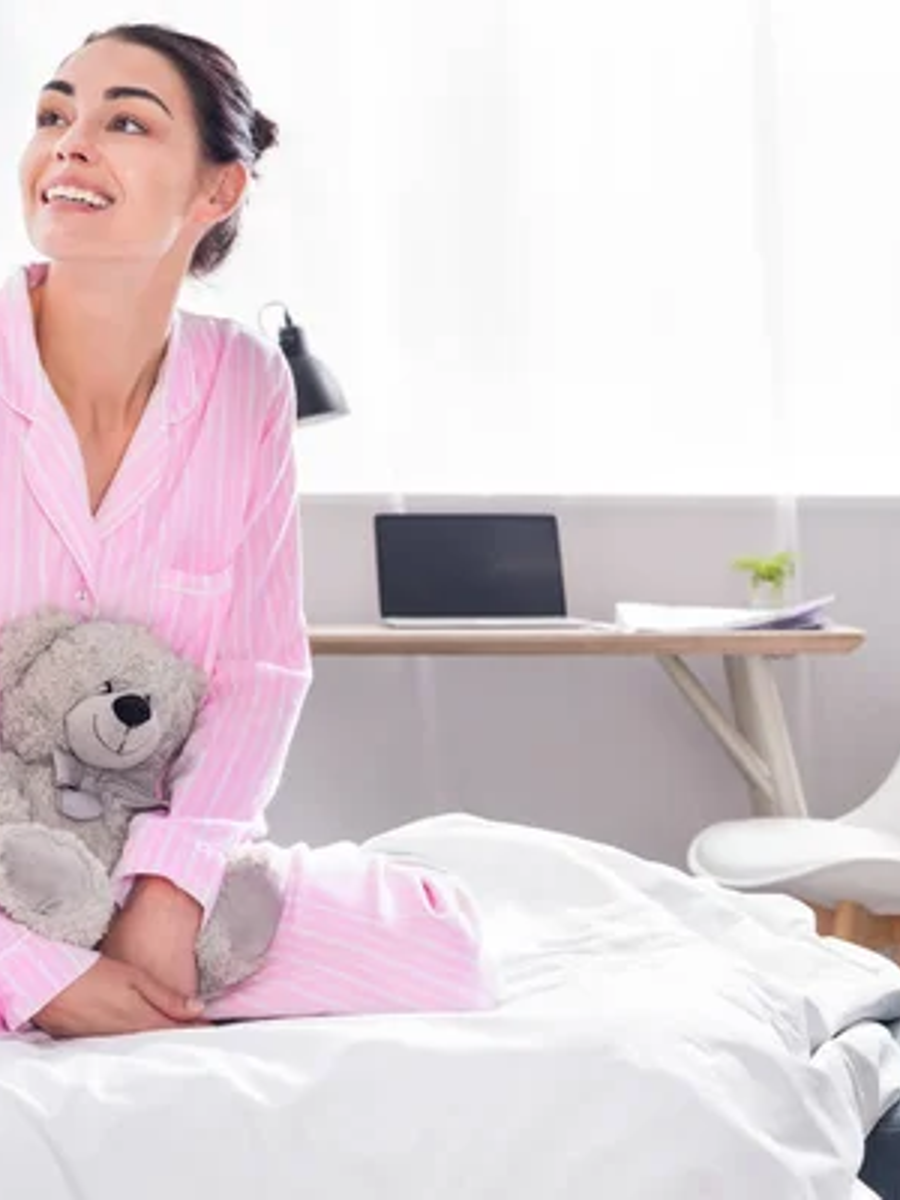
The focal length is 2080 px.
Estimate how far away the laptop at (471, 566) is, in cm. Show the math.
Endpoints: (375, 566), (563, 566)
Real size ≈ 30.1 cm
Size in the image = 563 - 375 = 188 px
Depth = focal length · real size / size in the image = 2080 · 30.1 / 188 = 333.0 cm
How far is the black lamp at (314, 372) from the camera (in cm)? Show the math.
Endpoints: (287, 307), (316, 422)
Real size ≈ 18.6 cm
Size in the image = √((316 - 287)² + (422 - 307)²) = 119 px
Depth = focal length · real size / size in the image = 2080 · 18.6 / 119 = 325.1 cm
